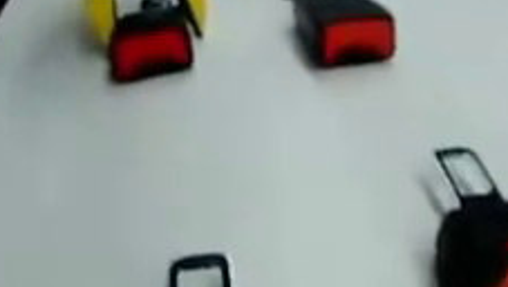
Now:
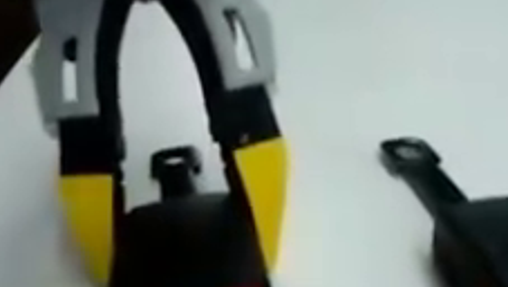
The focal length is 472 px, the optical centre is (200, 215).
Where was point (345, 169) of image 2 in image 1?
[258, 5]
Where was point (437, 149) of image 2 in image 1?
out of view
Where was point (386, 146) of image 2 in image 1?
out of view
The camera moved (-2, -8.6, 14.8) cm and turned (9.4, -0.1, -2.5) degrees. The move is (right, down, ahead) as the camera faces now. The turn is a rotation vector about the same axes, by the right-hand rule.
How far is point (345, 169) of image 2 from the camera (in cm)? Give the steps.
Match in image 1: (258, 5)
Lens distortion: too large to triangulate
Estimated depth ≈ 23.3 cm
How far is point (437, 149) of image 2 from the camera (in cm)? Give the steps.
Match in image 1: out of view, so can't triangulate
Estimated depth ≈ 23.9 cm
